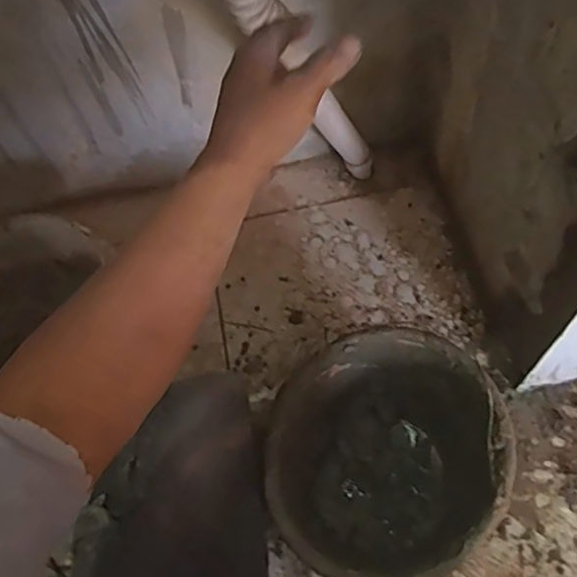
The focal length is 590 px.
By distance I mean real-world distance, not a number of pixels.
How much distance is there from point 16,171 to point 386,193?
0.649m

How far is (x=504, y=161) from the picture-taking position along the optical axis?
78.3cm

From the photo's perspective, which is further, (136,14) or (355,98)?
(355,98)

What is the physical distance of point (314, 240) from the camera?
1.027 metres

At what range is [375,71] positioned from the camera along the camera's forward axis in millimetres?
975

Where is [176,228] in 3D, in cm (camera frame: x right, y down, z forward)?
(-6.7, -3.6, 35.4)

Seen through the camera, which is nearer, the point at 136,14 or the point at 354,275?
the point at 136,14

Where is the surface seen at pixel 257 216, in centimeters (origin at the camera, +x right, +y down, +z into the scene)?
(-5.5, -12.9, 106.1)

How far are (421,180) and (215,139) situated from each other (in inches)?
29.60

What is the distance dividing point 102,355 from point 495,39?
65.0 cm

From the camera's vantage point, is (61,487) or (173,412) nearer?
(61,487)

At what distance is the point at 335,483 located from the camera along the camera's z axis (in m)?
0.799

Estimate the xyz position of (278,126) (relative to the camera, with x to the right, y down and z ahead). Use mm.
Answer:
(-6, -102, 372)

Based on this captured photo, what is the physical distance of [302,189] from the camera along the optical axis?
108.1cm

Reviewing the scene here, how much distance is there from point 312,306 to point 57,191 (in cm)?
51.0

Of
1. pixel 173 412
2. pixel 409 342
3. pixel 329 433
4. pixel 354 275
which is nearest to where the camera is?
pixel 173 412

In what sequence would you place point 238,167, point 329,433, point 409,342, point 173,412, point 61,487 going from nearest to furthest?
point 61,487 < point 238,167 < point 173,412 < point 409,342 < point 329,433

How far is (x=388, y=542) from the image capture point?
774 mm

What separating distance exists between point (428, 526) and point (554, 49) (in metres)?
0.603

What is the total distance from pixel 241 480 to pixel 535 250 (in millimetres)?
454

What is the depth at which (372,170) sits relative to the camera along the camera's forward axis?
1080 millimetres

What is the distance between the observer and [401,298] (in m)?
0.961

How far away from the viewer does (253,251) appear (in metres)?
1.016
